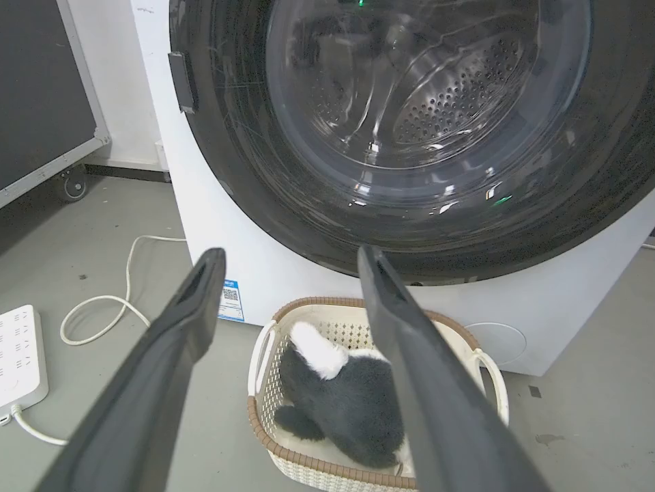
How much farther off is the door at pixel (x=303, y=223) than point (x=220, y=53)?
The distance from the camera to the door at pixel (x=303, y=223) minus the distance to point (x=220, y=53) comes out to 3.4 in.
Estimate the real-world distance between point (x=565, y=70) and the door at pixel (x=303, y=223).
The distance separating point (x=565, y=70) and the door at pixel (x=303, y=223) is roughly 12.3 in.
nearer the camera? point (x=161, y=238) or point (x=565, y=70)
Weighing point (x=161, y=238) against point (x=565, y=70) for camera distance, the nearer is point (x=565, y=70).
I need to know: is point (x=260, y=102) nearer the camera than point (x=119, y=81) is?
Yes
